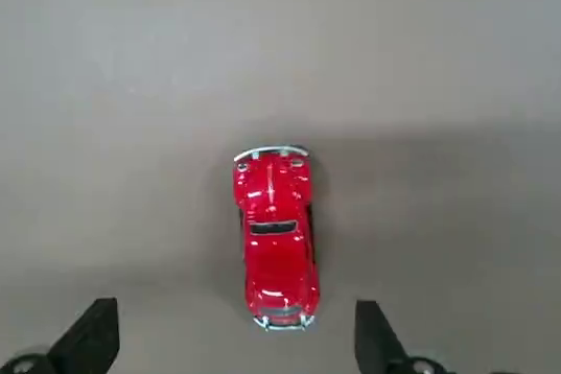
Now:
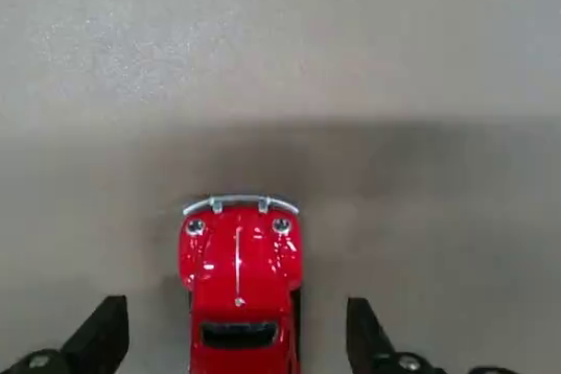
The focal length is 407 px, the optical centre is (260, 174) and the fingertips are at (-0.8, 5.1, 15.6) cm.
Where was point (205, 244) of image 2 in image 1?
[249, 177]
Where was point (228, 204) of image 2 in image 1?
[262, 152]
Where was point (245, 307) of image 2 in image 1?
[276, 212]
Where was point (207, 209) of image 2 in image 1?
[249, 157]
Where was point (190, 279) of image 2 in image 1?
[241, 197]
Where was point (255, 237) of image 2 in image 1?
[280, 171]
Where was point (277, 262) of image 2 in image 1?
[295, 186]
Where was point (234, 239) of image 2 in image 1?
[267, 173]
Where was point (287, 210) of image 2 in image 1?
[300, 153]
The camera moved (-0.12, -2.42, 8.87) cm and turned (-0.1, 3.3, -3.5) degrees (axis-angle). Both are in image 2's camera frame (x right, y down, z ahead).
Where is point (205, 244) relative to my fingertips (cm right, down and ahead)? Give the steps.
Match in image 1: (249, 177)
Lens distortion: small
Corrected for the turn = (249, 177) rotated by (0.1, -3.3, 3.5) degrees = (225, 175)
Parallax in y = 175 - 244 = -69 px
Pixels from centre = 175 - 174 = 1 px
Depth = (focal length * move down - pixels from centre * move ahead) / parallax = (407 * (-2.42) - 1 * 8.87) / (-69) = (-984.94 - 8.87) / (-69) = -993.81 / (-69) = 14.4 cm
Right of the camera = (x - centre x) * depth / focal length = (205 - 260) * 14.4 / 407 = -1.9 cm
Down from the camera = (y - centre y) * depth / focal length = (244 - 174) * 14.4 / 407 = 2.5 cm
From the fingertips = (right, down, depth) - fingertips = (-1.9, 2.5, 14.4) - (-0.8, 5.1, 15.6) = (-1.1, -2.6, -1.2) cm
Would closing now pinch that exact spot? no
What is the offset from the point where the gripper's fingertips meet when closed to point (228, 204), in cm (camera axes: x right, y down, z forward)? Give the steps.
Match in image 1: (262, 152)
Lens distortion: small
Corrected for the turn = (262, 152) rotated by (0.1, -3.3, 3.5) degrees = (240, 151)
Parallax in y = 151 - 204 = -53 px
Pixels from centre = 151 - 174 = -23 px
Depth = (focal length * move down - pixels from centre * move ahead) / parallax = (407 * (-2.42) - (-23) * 8.87) / (-53) = (-984.94 - (-204.01)) / (-53) = -780.93 / (-53) = 14.7 cm
Right of the camera = (x - centre x) * depth / focal length = (228 - 260) * 14.7 / 407 = -1.2 cm
Down from the camera = (y - centre y) * depth / focal length = (204 - 174) * 14.7 / 407 = 1.1 cm
From the fingertips = (right, down, depth) - fingertips = (-1.2, 1.1, 14.7) - (-0.8, 5.1, 15.6) = (-0.4, -4.0, -0.9) cm
Would closing now pinch that exact spot? no
